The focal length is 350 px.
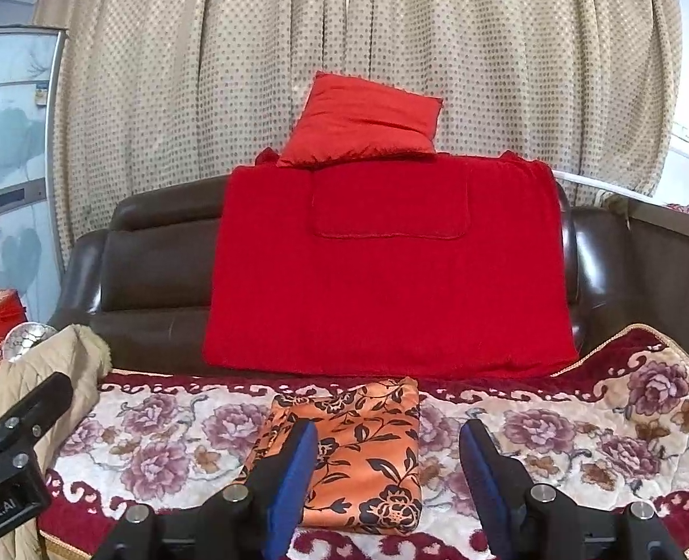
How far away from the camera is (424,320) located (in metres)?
0.72

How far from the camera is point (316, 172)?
874 millimetres

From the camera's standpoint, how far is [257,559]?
62 mm

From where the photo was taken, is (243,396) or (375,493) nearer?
(375,493)

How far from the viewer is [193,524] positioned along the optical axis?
0.07 meters

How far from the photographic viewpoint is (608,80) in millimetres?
847

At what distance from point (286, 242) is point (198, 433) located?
47.4cm

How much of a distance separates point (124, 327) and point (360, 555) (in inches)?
32.39

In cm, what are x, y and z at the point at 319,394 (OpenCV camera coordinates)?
(-4.9, 20.9, 61.8)

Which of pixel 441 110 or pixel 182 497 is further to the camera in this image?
pixel 441 110

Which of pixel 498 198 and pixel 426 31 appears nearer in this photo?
pixel 498 198

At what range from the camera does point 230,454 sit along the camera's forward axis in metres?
0.47

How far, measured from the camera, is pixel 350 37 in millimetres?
938

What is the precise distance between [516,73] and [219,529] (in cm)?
121.5

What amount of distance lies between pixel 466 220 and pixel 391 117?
1.264 feet

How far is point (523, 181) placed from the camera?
2.568 feet

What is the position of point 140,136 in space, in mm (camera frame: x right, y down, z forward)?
(-723, -527, 1003)

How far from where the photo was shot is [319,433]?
0.45 metres

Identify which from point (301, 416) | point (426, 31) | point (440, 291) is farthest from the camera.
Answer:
point (426, 31)

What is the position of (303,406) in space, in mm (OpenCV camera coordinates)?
(-64, 190, 501)

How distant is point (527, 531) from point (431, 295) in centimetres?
69.4

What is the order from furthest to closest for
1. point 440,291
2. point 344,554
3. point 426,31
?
point 426,31, point 440,291, point 344,554

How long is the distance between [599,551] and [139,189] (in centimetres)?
135.5
